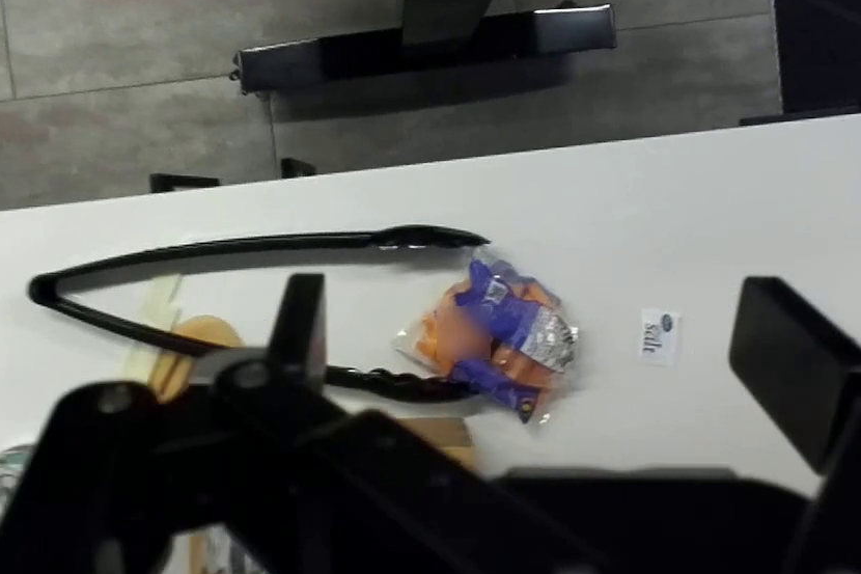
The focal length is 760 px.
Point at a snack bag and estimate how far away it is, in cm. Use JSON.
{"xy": [492, 339], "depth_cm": 49.0}
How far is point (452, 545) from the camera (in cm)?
7.5
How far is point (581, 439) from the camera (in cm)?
53.1
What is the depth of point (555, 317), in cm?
49.7
